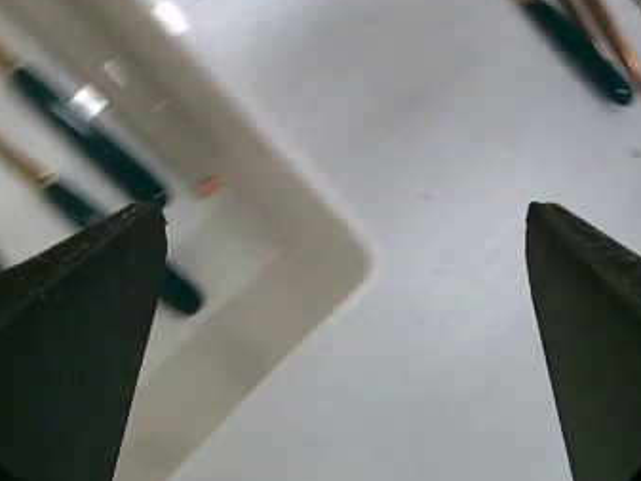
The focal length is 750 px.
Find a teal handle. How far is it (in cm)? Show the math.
Location: (550, 21)
Opposite edges: (530, 1), (630, 100)
Size in the image = √((630 − 530)² + (100 − 1)²) = 141 px
Actual size ≈ 7.8 cm
Depth = focal length × actual size / size in the image = 750 × 7.8 / 141 = 41.5 cm
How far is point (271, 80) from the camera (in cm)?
36.0
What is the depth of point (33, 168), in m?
0.320
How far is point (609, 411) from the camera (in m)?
0.098
